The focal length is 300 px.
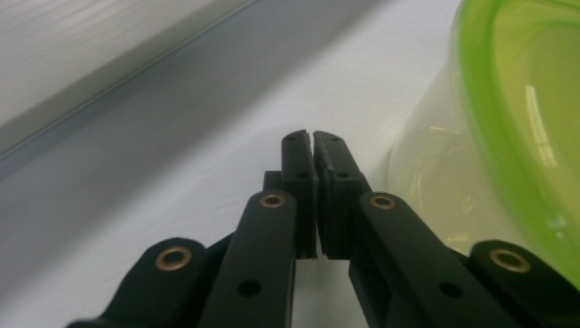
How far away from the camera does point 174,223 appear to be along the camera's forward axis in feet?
0.328

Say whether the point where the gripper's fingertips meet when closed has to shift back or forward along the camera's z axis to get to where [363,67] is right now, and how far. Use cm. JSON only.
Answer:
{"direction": "forward", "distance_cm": 2.8}

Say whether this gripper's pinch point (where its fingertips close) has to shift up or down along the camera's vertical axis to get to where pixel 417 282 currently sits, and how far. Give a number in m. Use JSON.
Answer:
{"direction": "down", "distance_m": 0.019}

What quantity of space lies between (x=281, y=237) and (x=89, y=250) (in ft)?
0.225

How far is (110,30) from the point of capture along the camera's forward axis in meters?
0.108

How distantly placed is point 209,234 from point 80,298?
0.135 ft

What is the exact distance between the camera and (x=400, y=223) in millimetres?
68

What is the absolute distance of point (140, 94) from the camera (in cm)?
11.5

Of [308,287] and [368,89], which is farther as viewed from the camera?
[368,89]

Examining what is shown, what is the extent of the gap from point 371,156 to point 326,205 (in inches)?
1.63

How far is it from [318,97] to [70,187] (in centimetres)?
9.8

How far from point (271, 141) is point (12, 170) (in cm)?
8.7

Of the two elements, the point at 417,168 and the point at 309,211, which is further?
the point at 417,168

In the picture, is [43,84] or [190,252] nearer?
[190,252]

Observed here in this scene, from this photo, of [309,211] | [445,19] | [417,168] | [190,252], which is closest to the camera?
[190,252]

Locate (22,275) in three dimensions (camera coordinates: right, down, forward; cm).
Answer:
(-7.9, 3.3, 8.8)

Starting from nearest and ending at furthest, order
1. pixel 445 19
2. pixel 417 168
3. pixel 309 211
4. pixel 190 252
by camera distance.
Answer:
pixel 190 252, pixel 309 211, pixel 417 168, pixel 445 19

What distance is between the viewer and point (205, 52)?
12.8 centimetres

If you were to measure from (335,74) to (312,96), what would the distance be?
0.68 inches

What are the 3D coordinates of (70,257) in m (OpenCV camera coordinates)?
(-0.068, 0.029, 0.091)

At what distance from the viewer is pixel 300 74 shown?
13.2 cm

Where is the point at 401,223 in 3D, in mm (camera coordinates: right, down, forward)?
(26, 14, 68)

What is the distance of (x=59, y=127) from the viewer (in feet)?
0.344

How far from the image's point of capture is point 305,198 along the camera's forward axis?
8.4 centimetres

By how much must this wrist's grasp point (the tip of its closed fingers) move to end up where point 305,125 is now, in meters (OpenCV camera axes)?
(-0.003, -0.018, 0.011)

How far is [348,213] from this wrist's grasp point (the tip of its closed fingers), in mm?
33

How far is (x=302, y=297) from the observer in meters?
0.097
